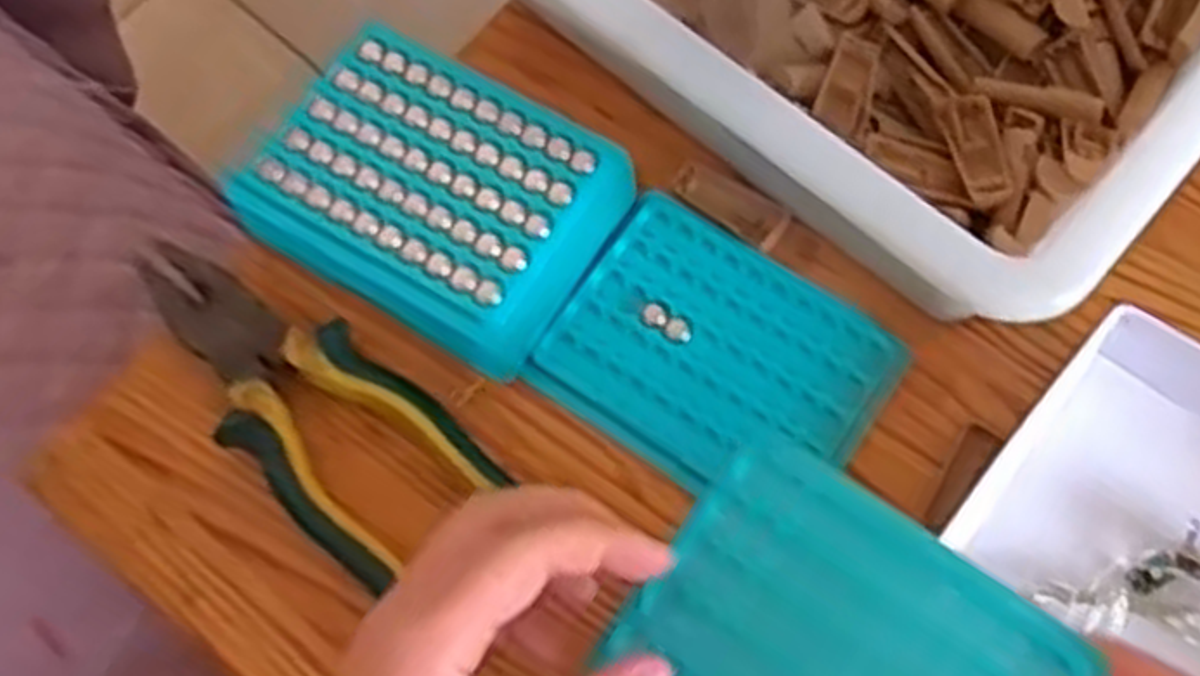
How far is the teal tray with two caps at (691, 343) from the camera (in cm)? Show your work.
Opposite edges: (582, 280), (849, 461)
Physical size: about 12.6 cm
Apparent size = sqrt((849 - 582)^2 + (461 - 280)^2) = 323 px
Focal length: about 1290 px
Depth = focal length * physical size / apparent size = 1290 * 12.6 / 323 = 50.3 cm
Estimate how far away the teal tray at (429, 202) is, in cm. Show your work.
Opposite edges: (291, 106), (581, 279)
Physical size: about 13.3 cm
Apparent size = sqrt((581 - 291)^2 + (279 - 106)^2) = 338 px
Depth = focal length * physical size / apparent size = 1290 * 13.3 / 338 = 50.8 cm
